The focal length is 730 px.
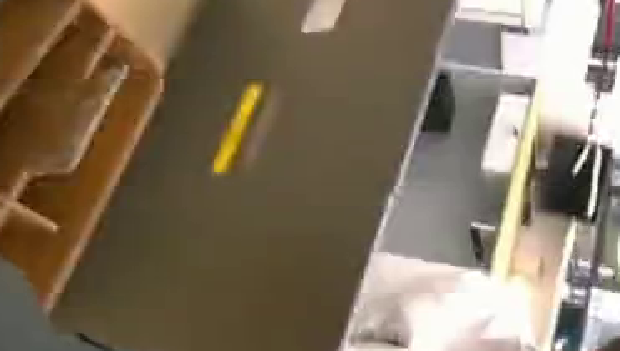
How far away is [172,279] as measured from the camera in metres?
0.493

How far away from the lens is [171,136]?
576mm

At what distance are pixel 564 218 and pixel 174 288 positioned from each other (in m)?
2.962

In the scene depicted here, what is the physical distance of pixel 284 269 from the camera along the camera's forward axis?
1.431 ft

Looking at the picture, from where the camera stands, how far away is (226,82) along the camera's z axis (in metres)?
0.572

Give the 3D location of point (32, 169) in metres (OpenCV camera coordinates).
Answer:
(-0.117, -0.001, 0.348)

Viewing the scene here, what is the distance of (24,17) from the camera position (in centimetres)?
36.5

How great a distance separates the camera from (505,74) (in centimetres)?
303.2

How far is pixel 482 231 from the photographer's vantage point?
280.2 cm

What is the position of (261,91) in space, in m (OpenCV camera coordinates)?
(-0.031, -0.059, 0.542)

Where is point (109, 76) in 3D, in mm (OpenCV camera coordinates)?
(-87, -44, 359)

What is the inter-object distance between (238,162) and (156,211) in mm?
70

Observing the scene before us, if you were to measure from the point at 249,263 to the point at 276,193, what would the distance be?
0.160 feet

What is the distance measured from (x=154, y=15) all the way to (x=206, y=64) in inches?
2.18

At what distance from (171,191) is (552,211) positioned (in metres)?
2.923

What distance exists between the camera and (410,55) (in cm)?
46.9

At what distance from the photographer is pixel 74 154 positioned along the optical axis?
34.7 cm

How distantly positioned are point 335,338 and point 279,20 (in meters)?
0.279
